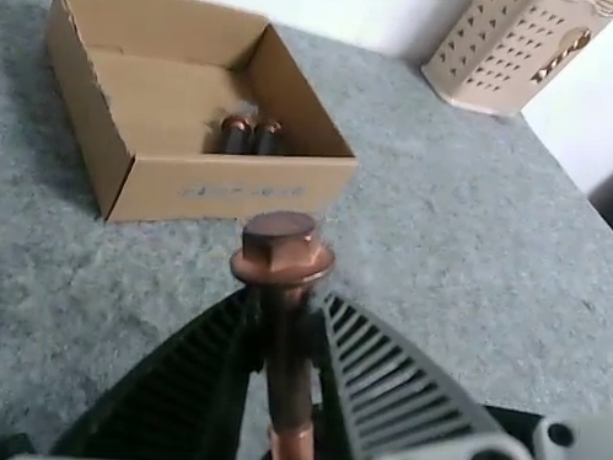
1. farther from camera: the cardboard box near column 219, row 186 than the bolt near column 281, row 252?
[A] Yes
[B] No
[A]
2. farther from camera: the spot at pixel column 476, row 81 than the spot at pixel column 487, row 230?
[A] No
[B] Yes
[B]
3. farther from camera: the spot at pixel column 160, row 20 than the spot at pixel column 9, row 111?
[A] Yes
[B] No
[A]
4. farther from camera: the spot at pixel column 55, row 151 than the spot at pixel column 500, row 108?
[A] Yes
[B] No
[B]
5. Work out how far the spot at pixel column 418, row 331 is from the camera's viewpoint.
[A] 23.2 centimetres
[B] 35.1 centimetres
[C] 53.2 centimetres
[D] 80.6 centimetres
[B]
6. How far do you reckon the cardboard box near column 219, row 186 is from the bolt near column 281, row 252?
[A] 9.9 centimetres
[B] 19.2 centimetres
[B]
